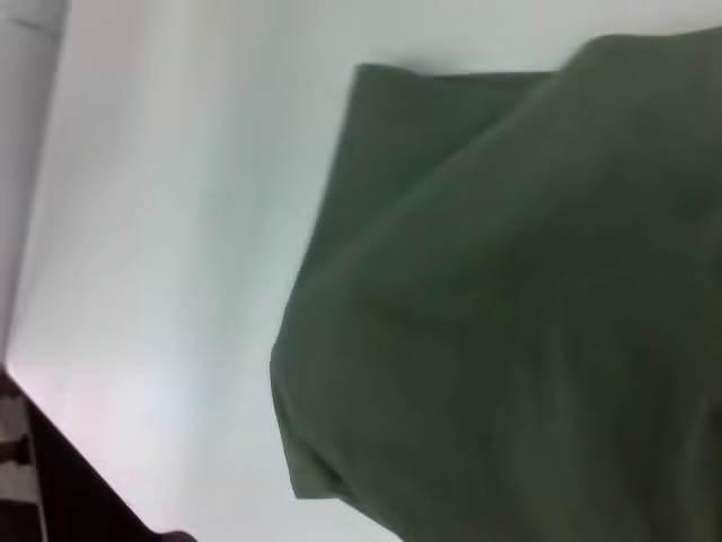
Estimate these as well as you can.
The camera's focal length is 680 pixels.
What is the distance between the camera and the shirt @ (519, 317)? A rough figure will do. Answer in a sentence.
Relative to the camera, the shirt @ (519, 317) sits at a depth of 0.30 m.
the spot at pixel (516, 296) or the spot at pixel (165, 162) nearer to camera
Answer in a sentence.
Looking at the spot at pixel (516, 296) and the spot at pixel (165, 162), what sits nearer the lens is the spot at pixel (516, 296).
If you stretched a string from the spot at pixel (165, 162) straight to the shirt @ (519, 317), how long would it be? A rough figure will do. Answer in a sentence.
The Euclidean distance from the spot at pixel (165, 162) to the shirt @ (519, 317) measures 0.36 m.
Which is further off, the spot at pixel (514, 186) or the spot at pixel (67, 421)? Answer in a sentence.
Comparing the spot at pixel (514, 186) with the spot at pixel (67, 421), the object at greater depth is the spot at pixel (67, 421).
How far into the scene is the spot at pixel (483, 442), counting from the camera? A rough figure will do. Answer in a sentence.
The spot at pixel (483, 442) appears at a camera distance of 0.30 m.
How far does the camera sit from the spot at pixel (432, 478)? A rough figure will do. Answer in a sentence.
The depth of the spot at pixel (432, 478) is 0.32 m.
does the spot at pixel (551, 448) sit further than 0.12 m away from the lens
Yes.
